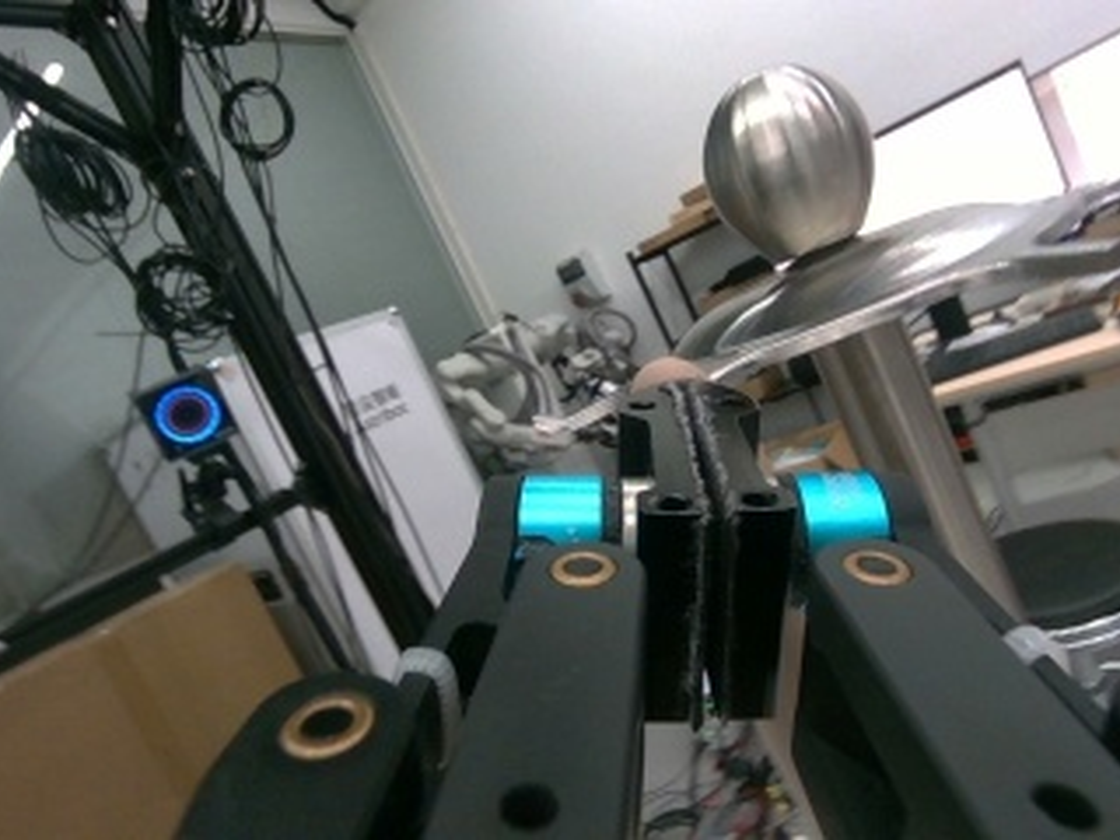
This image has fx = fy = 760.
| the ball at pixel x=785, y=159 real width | 3.1cm |
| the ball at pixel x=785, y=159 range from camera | 14.0cm |
